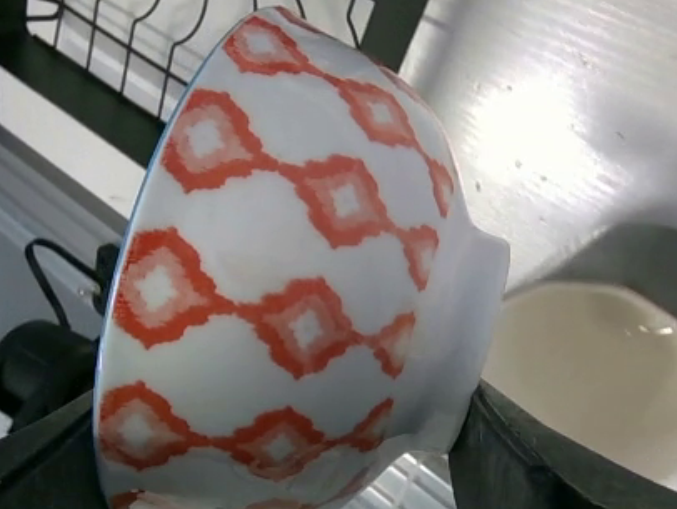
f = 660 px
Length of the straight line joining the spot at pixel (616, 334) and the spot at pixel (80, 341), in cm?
About 32.1cm.

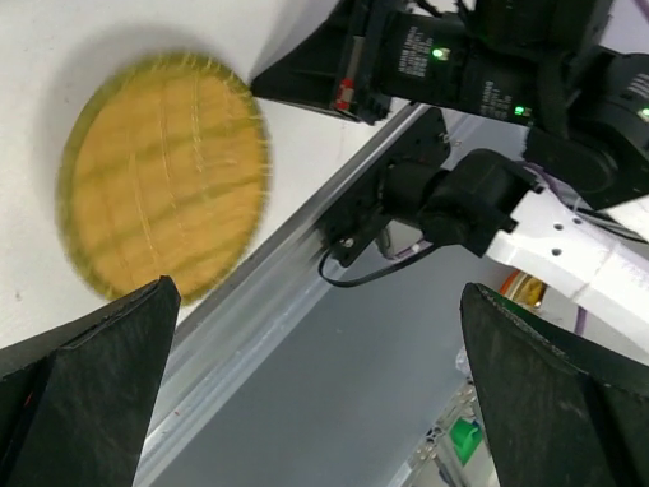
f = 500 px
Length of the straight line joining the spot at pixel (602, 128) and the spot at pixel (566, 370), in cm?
About 23.1cm.

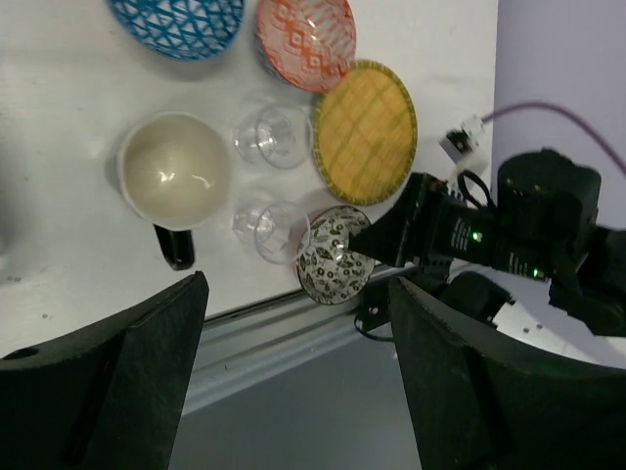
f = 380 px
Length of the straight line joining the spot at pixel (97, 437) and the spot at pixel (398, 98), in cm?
About 51.5cm.

